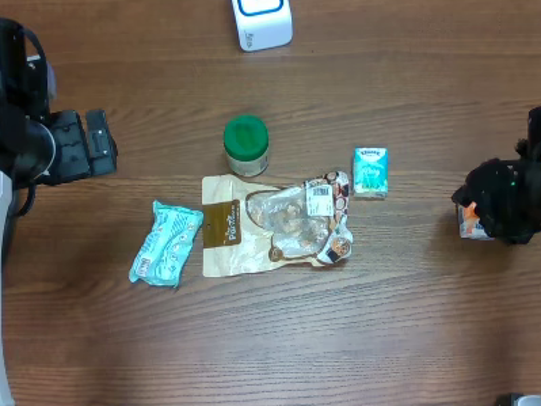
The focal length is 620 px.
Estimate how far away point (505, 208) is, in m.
0.751
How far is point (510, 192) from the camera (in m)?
0.738
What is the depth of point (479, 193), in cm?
77.7
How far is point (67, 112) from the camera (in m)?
0.611
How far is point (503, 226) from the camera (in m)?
0.779
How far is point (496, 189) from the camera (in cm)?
77.0
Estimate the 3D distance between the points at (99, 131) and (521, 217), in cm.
49.2
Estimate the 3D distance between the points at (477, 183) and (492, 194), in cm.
2.2
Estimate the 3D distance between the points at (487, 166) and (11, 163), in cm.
56.4
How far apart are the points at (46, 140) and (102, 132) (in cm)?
7.3
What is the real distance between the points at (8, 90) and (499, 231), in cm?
59.3
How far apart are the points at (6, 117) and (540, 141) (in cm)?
55.3
